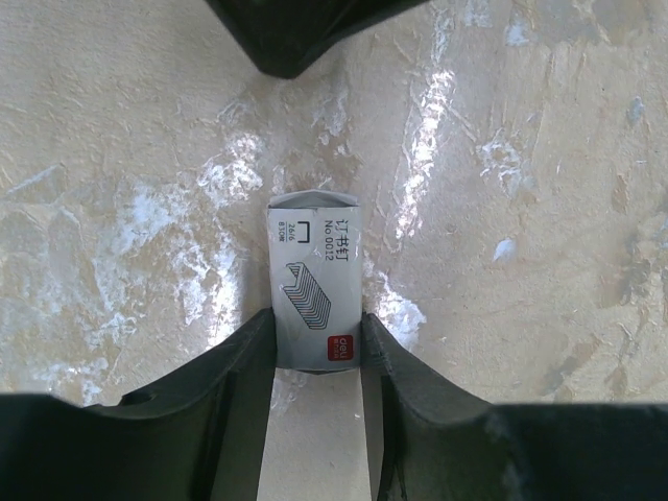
What's the distance to the white staple box at 315,277 from the camera position? No need to be exact.
Roughly 131 mm.
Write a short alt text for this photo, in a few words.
Gripper holding a small box of staples
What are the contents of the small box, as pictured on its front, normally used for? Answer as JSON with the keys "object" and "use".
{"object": "staples", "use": "fastening sheets of paper together"}
Say whether the spot at pixel 559,394 sits closer to the lens than the spot at pixel 91,447 does. Answer yes or no.
no
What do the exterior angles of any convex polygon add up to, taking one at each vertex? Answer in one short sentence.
They always add up to 360 degrees.
If I'm looking through this camera, how far away is the spot at pixel 617,27? No need to be exact.
I'd estimate 144 mm.
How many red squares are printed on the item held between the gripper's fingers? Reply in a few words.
One red square
